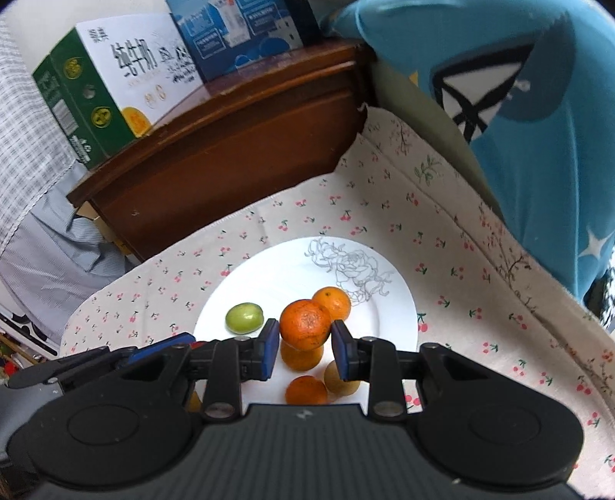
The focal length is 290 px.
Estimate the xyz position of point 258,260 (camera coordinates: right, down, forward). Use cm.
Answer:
(-4.9, 0.2, 30.5)

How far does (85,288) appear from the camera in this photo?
0.54 m

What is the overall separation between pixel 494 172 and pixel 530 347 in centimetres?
13.1

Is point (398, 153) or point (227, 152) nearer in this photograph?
point (398, 153)

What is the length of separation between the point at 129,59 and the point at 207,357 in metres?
0.43

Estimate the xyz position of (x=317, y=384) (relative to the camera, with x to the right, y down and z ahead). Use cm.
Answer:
(0.9, 8.7, 18.5)

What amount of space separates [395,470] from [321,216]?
314 millimetres

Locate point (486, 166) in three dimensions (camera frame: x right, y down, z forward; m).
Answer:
(0.114, -0.058, 0.146)

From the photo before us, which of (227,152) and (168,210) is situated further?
(168,210)

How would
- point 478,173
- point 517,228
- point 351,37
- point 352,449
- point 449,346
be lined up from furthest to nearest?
1. point 351,37
2. point 449,346
3. point 478,173
4. point 517,228
5. point 352,449

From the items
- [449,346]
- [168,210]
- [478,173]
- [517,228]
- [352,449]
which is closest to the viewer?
[352,449]

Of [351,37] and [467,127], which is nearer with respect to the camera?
[467,127]

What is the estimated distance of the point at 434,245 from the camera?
0.820 ft

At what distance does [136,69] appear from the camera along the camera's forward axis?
0.979 ft

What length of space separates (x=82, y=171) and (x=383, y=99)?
744 mm

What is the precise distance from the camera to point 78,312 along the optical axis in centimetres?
38.4

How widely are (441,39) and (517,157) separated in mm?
96

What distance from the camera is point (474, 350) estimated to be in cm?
18.1

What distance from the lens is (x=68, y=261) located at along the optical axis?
0.49 metres

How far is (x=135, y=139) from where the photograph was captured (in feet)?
1.00

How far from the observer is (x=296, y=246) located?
0.986 feet

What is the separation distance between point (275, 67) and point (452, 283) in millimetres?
311

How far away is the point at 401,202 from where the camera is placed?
287 millimetres
